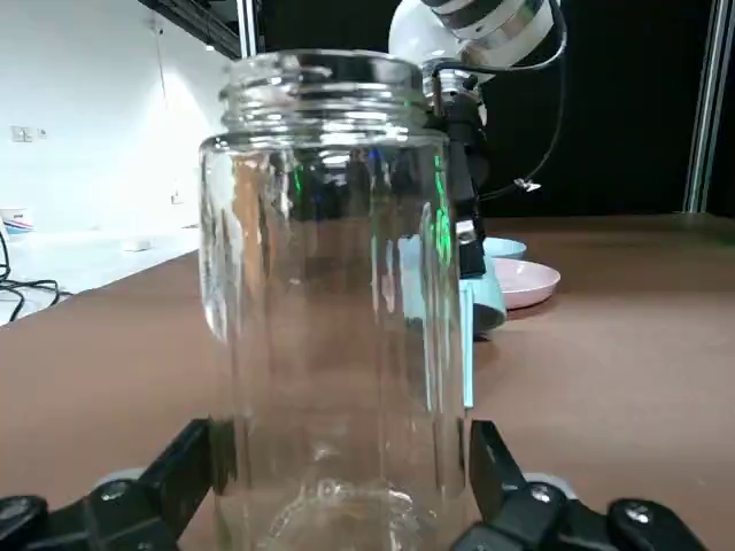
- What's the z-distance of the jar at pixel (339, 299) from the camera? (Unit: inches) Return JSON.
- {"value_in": 4.3}
